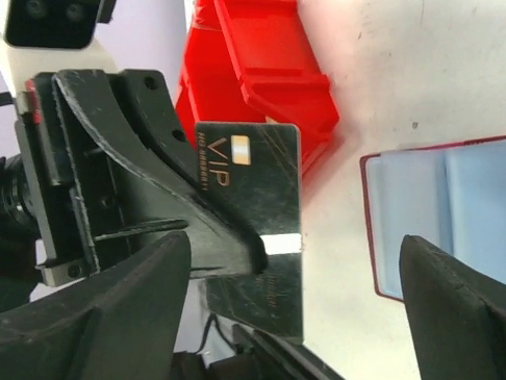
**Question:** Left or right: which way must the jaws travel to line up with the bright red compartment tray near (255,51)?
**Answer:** Left

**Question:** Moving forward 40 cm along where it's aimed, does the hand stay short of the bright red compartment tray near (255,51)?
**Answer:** No

